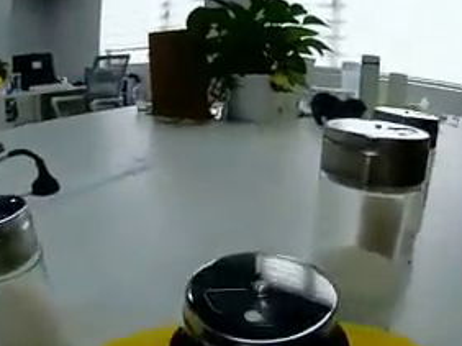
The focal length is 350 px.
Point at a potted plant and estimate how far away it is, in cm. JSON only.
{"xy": [256, 45], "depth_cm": 83.7}
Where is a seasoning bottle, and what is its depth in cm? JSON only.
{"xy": [259, 310], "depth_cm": 8.1}
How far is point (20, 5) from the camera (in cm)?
352.4
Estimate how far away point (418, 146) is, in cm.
14.3
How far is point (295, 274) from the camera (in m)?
0.097
